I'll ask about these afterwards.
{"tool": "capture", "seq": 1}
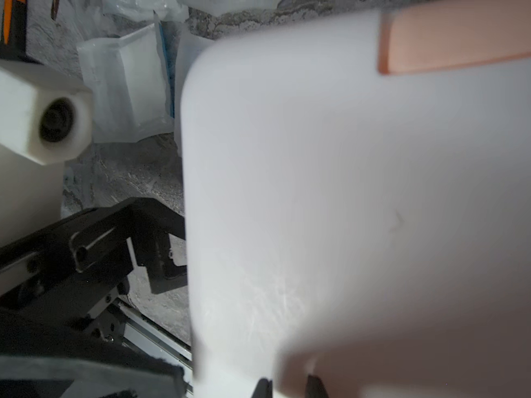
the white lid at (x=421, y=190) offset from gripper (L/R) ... 3 centimetres to the right
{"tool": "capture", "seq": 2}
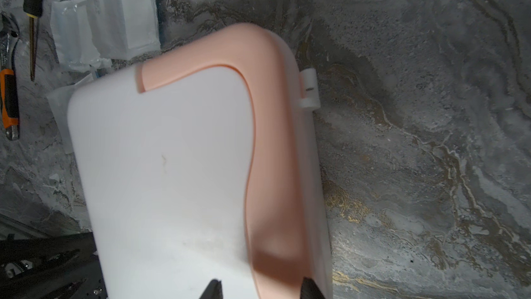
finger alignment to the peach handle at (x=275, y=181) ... 0 centimetres to the right; 4 centimetres up
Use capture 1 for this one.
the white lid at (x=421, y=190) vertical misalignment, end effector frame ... 7 centimetres up
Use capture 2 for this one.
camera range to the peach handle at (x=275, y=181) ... 10 centimetres
